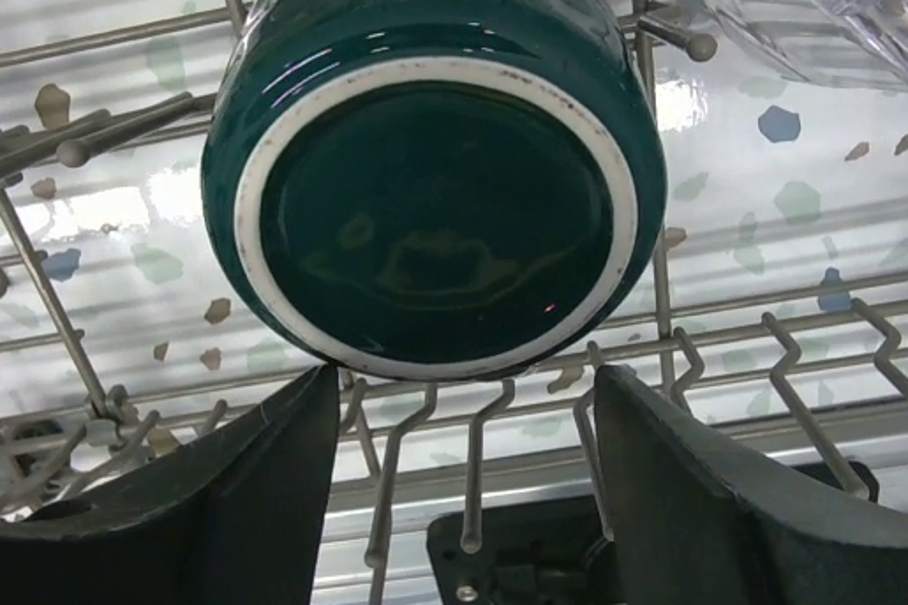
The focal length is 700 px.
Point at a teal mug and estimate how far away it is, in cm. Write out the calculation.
Pixel: (432, 168)
Edge pixels: (238, 45), (661, 217)
Size in the image = sqrt((661 - 238)^2 + (217 - 45)^2) = 457 px
Real size: about 7.7 cm
Depth = focal length * real size / size in the image = 700 * 7.7 / 457 = 11.8 cm
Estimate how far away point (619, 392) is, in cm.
12.3
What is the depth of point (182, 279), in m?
0.265
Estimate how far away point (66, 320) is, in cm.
22.8
